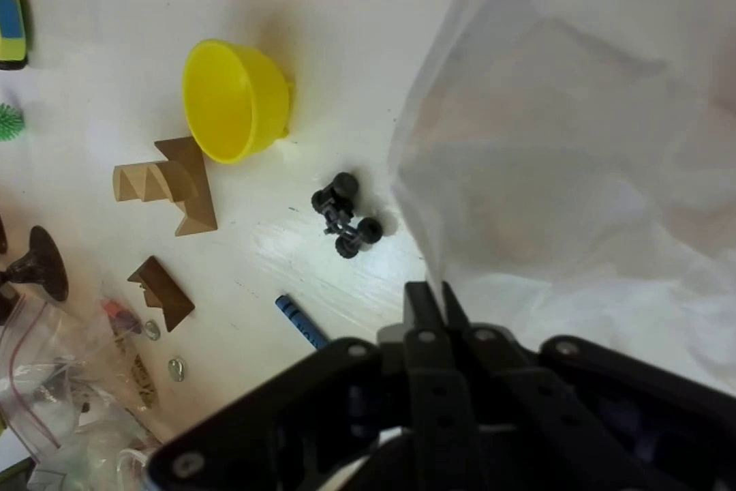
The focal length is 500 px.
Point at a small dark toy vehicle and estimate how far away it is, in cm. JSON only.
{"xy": [332, 198], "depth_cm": 24.8}
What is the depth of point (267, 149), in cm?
29.1
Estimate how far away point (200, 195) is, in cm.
33.6
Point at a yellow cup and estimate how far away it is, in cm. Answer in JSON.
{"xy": [242, 77], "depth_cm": 25.7}
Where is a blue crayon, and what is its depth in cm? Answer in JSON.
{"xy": [293, 311], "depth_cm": 31.6}
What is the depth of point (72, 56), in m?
0.41
